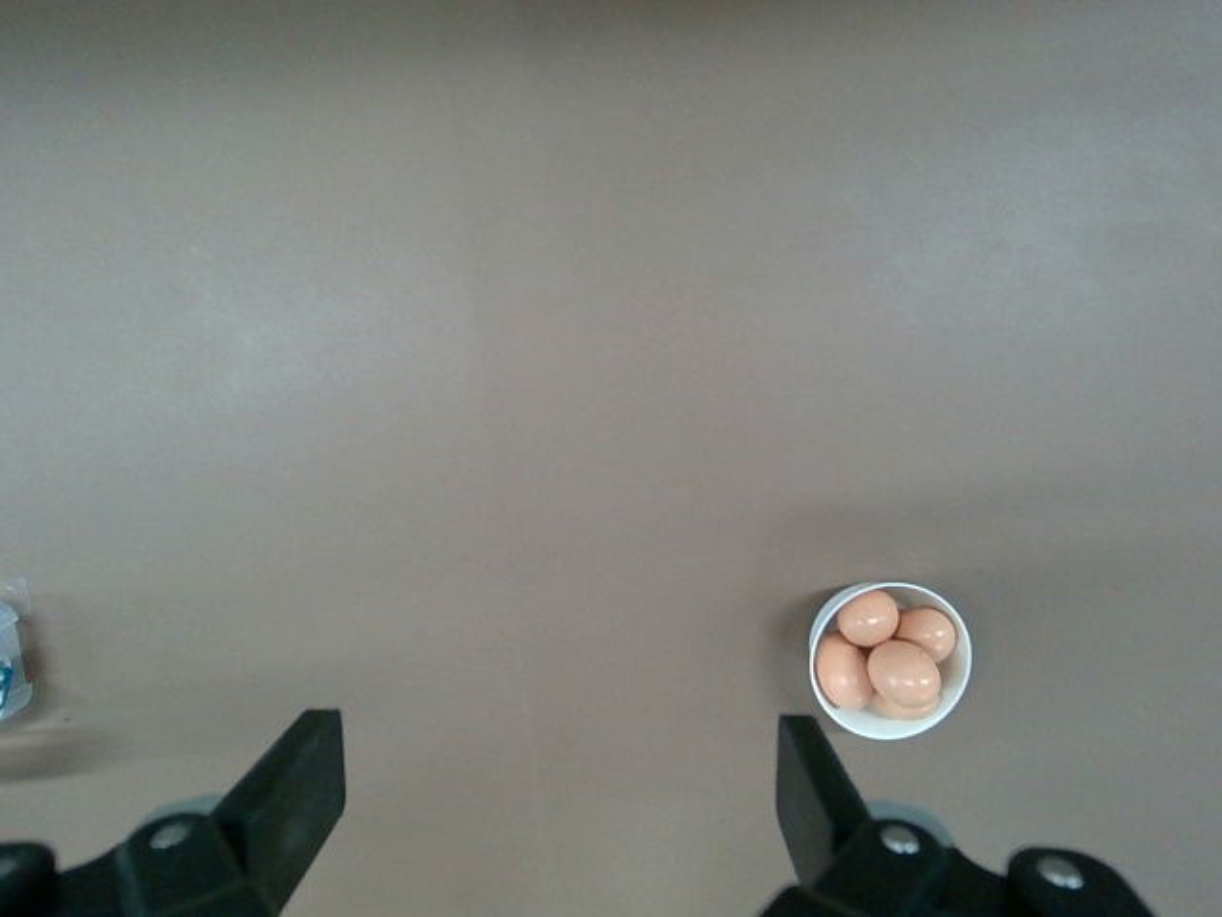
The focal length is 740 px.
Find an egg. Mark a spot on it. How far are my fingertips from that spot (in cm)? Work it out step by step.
Where the fingertips would meet: at (566, 730), depth ≈ 16.4 cm
Egg: at (867, 619), depth ≈ 53.2 cm
Forward = object depth - fingertip depth = 53.2 - 16.4 = 36.8 cm
Right of the fingertips ≈ 19.3 cm
Down from the fingertips ≈ 5.5 cm
Straight-line distance = √(forward² + right² + down²) = √(36.8² + 19.3² + 5.5²) = 41.9 cm
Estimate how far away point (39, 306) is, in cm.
54.8
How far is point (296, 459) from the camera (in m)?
0.562
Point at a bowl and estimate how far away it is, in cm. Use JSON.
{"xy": [867, 725], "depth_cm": 53.9}
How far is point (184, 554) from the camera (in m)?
0.569
